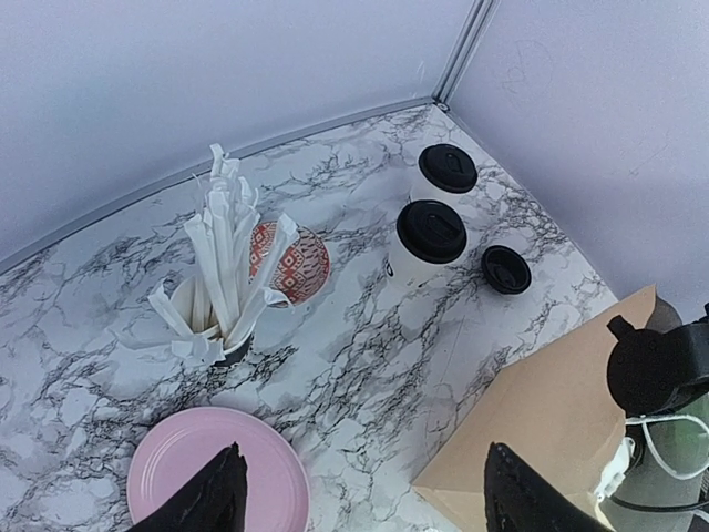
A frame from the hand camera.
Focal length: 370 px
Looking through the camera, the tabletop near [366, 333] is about 479 mm away.
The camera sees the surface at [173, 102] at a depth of 442 mm.
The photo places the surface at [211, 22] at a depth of 379 mm.
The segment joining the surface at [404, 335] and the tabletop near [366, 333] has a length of 53 mm.
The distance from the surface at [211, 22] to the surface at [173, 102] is 125 mm.
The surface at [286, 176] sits 578 mm from the camera.
